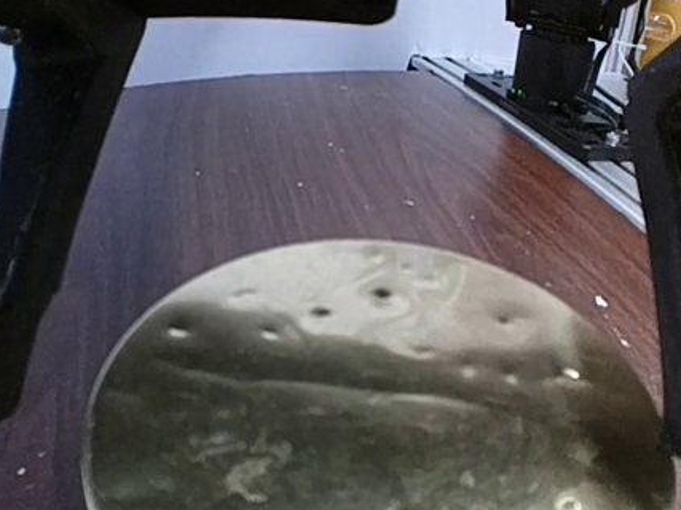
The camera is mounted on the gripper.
In terms of distance to the camera, between point (217, 375) and point (289, 160) the larger belongs to point (289, 160).
From the camera, point (452, 74) is more distant than point (504, 284) by 435 mm.
The straight-line distance between point (289, 160) and point (552, 434) is 265 mm.
Comparing how far point (472, 171) and point (552, 434) are from the camera, the farther is point (472, 171).
Straight-line distance, point (452, 74) to point (472, 171): 261 mm.
Judging by eye, point (3, 290) is 62 mm from the camera.
Taking depth into account, point (3, 290) and point (504, 284) are 78 mm apart.
